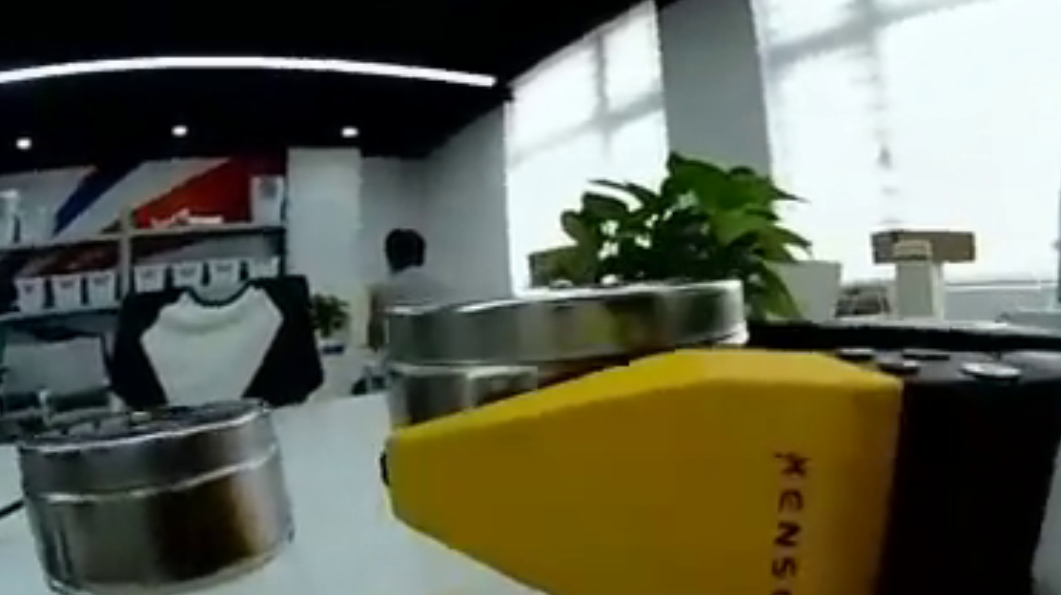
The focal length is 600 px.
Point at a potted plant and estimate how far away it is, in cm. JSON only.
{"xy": [707, 224], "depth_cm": 82.5}
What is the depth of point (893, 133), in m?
2.086
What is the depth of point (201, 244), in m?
4.038
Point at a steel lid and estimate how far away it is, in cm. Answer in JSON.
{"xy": [604, 321], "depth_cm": 6.7}
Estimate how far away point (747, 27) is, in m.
2.509
